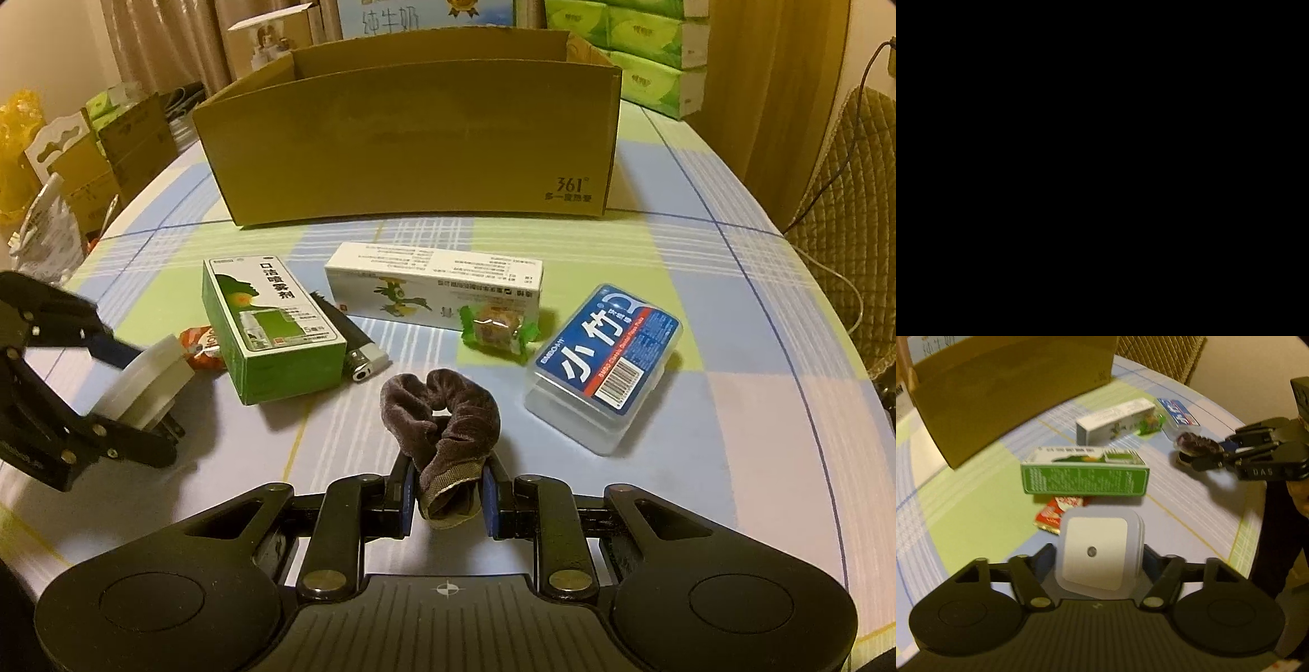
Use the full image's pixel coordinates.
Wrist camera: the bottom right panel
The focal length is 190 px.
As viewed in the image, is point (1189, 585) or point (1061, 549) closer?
point (1061, 549)

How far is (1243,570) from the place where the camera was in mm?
167

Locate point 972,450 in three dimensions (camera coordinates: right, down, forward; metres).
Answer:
(-0.166, -0.066, 0.211)

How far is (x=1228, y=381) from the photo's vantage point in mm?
604

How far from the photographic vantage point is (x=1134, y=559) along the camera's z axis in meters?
0.11

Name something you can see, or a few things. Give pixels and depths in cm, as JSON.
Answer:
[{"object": "white square night light", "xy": [1100, 553], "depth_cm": 12.0}]

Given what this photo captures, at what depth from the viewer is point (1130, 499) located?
0.20 metres

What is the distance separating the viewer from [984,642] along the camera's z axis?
3.6cm

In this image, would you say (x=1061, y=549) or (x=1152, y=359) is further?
(x=1152, y=359)

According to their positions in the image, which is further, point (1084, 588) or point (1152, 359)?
point (1152, 359)

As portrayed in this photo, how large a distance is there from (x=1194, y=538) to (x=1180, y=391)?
0.37 m

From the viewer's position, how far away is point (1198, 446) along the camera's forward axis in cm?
19.3

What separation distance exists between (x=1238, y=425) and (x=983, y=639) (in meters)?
0.52

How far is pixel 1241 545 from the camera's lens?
0.18 meters

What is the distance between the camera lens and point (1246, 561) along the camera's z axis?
17.3 centimetres

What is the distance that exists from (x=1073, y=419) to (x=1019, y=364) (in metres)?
0.12

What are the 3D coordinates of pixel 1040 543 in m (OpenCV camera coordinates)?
(-0.053, 0.040, 0.170)

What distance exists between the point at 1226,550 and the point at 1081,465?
18.3 cm
